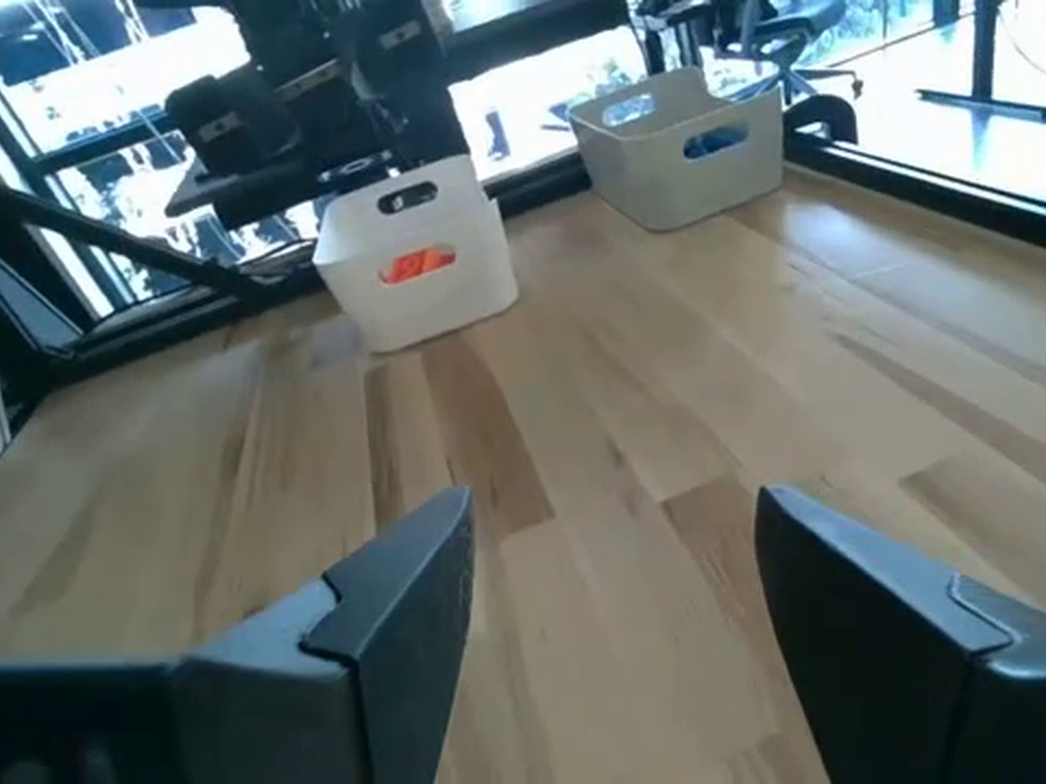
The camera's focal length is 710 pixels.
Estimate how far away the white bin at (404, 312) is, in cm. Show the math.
Real size ≈ 12.8 cm
Edge pixels: (330, 286), (502, 224)
Size in the image = √((502 - 330)² + (286 - 224)²) = 183 px
Distance = focal length · real size / size in the image = 710 · 12.8 / 183 = 49.7 cm
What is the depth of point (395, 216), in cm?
65.4
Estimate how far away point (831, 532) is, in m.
0.086
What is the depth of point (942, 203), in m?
0.472
